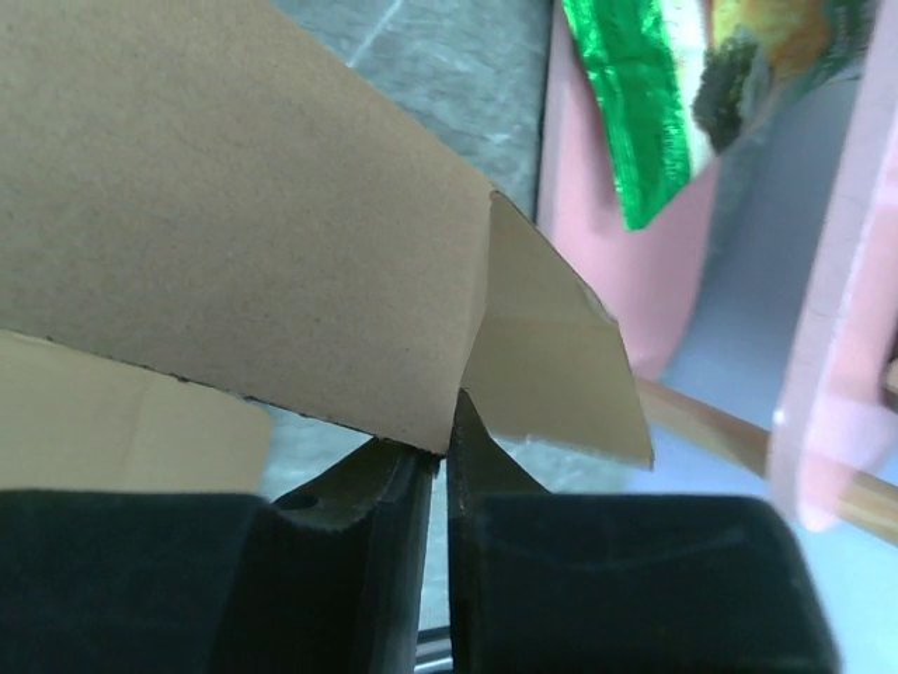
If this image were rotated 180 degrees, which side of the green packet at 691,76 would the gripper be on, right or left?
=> right
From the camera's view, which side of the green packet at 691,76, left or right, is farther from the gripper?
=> right
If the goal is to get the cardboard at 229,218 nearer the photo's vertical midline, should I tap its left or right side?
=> left
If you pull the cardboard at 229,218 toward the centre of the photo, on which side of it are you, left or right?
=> right
